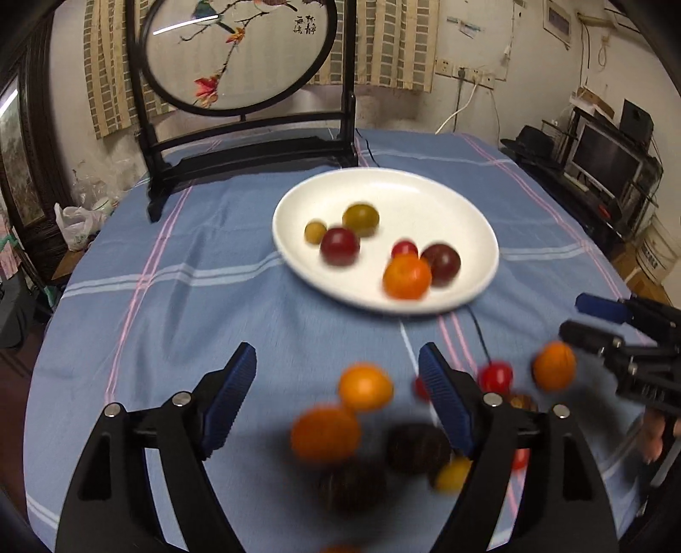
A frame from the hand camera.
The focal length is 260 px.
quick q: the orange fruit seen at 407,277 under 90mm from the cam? No.
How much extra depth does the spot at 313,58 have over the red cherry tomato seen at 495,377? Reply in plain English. Around 125mm, I think.
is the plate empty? no, there are some small round fruits or tomatoes on it.
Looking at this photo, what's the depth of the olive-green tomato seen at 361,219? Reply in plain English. The olive-green tomato seen at 361,219 sits about 278mm away.
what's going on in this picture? a black gripper is held over a table with a blue cloth, where colorful round fruits or tomatoes sit on a white plate and loose on the cloth.
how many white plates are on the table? there is one white plate.
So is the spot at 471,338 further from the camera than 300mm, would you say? No.
